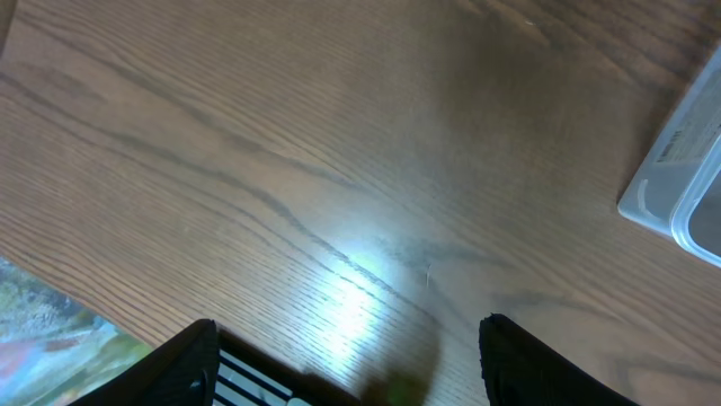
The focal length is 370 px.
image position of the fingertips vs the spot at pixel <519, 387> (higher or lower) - higher
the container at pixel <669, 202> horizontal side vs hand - right
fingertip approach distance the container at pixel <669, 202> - 136 mm
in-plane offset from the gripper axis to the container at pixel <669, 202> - right 195 mm / down 28 mm
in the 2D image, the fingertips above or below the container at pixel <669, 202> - below
